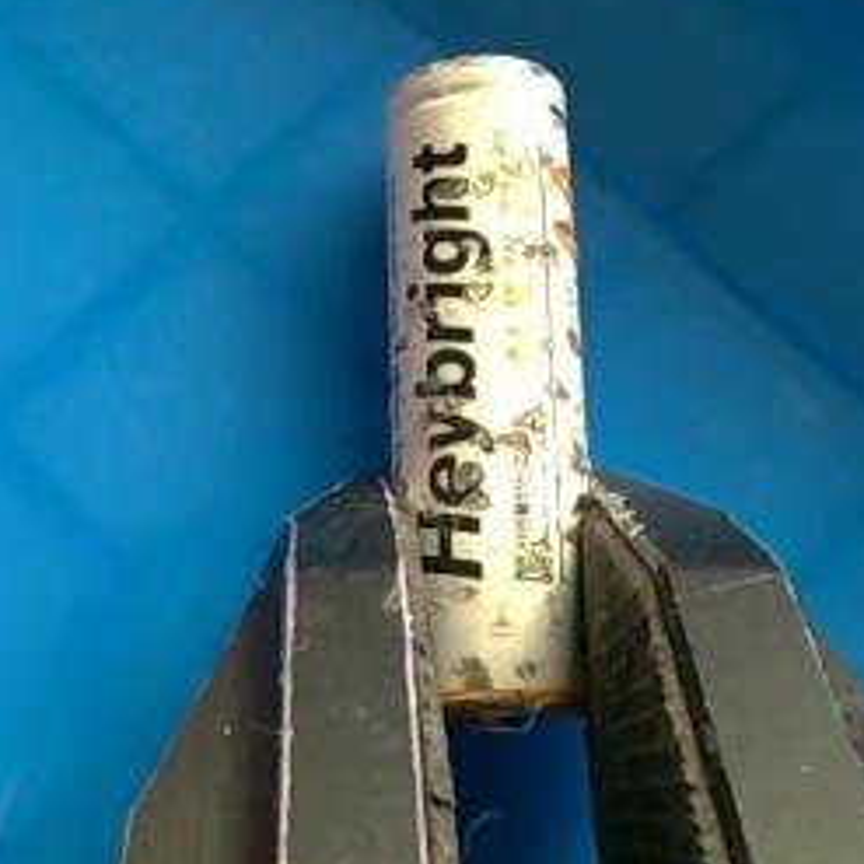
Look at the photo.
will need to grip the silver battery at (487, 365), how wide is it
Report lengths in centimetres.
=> approx. 1.3 cm
